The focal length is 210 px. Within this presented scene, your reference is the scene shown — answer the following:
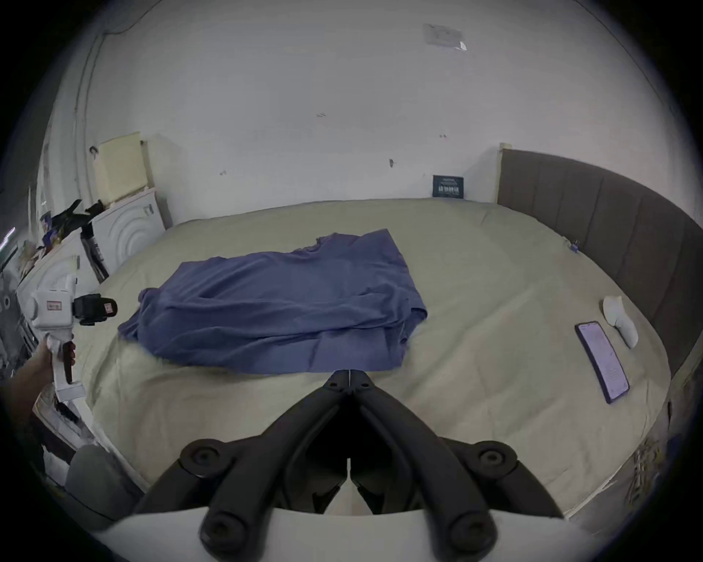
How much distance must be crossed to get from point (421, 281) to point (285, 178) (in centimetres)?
98.9

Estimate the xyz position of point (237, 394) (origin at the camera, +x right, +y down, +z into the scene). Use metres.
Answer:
(-0.138, 0.137, 0.203)

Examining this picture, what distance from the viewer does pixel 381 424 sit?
2.51 inches

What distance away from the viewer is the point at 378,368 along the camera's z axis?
230 millimetres

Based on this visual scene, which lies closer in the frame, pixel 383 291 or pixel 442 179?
pixel 383 291

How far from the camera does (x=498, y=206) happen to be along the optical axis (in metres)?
0.750

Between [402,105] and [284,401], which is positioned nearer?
[284,401]

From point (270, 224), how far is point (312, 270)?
462 millimetres

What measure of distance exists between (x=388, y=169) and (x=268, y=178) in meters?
0.652

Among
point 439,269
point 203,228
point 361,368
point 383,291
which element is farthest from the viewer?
point 203,228

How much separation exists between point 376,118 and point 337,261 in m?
0.866

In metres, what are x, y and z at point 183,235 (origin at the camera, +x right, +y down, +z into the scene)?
(-0.870, -0.239, 0.832)

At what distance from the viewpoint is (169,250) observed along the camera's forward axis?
66.9 cm

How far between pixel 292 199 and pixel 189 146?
85.3cm

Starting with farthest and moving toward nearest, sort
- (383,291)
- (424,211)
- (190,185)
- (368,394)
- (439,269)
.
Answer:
(190,185)
(424,211)
(439,269)
(383,291)
(368,394)

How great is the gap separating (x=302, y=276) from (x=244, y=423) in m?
0.276

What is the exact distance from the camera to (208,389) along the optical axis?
20.4 cm

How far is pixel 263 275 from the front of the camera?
0.407 m

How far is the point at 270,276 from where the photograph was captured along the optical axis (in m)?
0.403

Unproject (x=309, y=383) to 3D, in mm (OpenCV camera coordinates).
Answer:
(-48, 118, 219)

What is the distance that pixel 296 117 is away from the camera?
0.824m

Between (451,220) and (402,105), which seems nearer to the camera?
(451,220)

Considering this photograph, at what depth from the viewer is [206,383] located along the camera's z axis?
8.33 inches
